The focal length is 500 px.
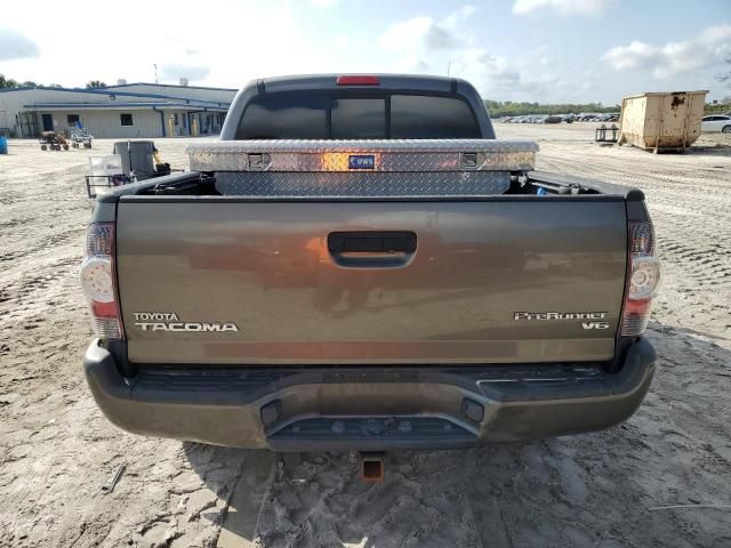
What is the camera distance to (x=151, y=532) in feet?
7.99

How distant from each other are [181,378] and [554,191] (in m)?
2.32

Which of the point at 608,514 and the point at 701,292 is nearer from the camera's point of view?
the point at 608,514

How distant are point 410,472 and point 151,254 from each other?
6.08ft

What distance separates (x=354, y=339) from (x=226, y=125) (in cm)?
255

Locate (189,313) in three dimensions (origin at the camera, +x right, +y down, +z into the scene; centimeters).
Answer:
(-73, 16, 209)

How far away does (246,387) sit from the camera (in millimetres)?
2123

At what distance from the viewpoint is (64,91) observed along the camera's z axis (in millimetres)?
53938

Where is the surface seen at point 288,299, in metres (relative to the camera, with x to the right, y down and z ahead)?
(-0.32, 0.11, 2.07)

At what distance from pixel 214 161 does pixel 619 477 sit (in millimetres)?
2934

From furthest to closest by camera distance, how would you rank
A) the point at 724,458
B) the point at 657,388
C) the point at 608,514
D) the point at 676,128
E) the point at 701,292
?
the point at 676,128
the point at 701,292
the point at 657,388
the point at 724,458
the point at 608,514

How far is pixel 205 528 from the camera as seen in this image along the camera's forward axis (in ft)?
8.08

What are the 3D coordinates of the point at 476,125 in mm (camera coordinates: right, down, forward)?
(889, -1190, 4016)

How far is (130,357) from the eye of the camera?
2.17 meters

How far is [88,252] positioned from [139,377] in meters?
0.58

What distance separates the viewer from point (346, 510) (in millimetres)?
2561

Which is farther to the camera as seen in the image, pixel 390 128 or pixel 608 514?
pixel 390 128

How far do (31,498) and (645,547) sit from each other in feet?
10.2

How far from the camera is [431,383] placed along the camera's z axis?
217 cm

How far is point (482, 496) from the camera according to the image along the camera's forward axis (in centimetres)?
269

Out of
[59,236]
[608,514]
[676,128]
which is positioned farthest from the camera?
[676,128]

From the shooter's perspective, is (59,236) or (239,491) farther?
(59,236)

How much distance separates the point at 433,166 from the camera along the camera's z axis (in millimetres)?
2898
